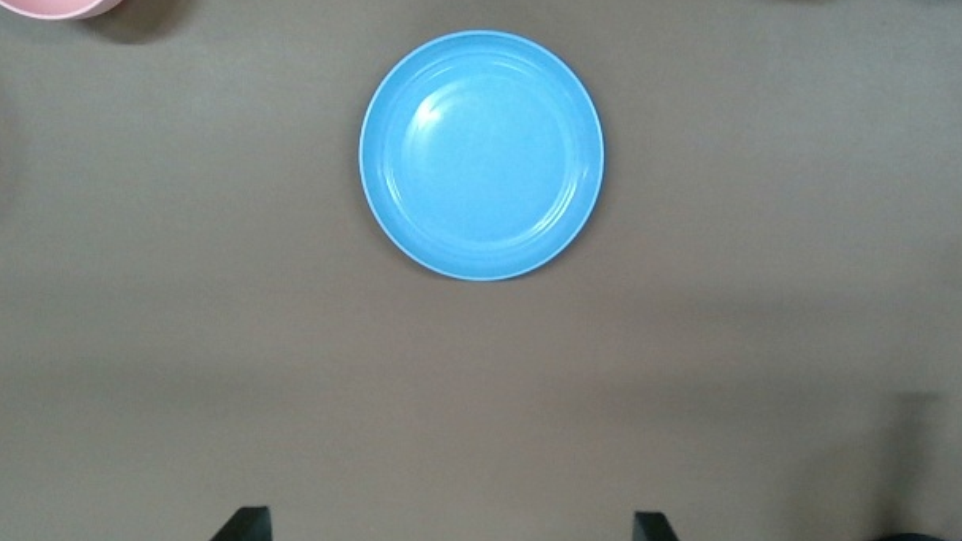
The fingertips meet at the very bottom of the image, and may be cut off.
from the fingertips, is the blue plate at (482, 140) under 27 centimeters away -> no
